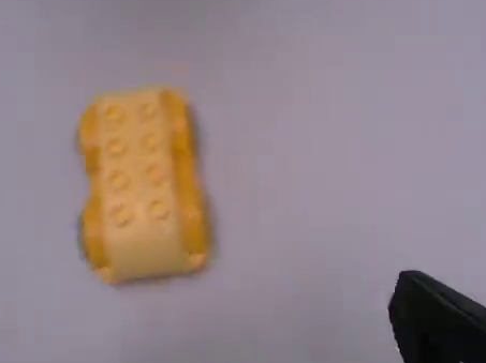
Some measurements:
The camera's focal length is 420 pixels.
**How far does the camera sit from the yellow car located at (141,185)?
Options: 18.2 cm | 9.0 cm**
18.2 cm

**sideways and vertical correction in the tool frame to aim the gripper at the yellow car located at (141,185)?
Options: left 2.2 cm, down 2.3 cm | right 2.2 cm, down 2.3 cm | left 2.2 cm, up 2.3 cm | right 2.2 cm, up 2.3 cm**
left 2.2 cm, down 2.3 cm

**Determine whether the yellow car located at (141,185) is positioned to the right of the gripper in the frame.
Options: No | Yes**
No

